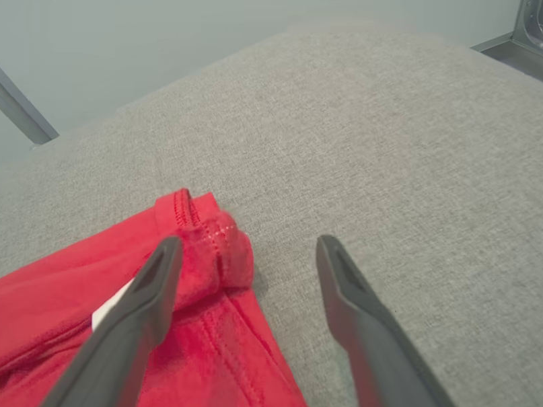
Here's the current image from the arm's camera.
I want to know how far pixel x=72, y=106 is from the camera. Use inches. 22.6 in.
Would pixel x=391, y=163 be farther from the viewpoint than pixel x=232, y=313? Yes.
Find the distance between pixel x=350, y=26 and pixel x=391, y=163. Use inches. 7.6 in.
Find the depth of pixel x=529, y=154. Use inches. 7.0 in.
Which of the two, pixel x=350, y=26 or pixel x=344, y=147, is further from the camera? Pixel x=350, y=26.
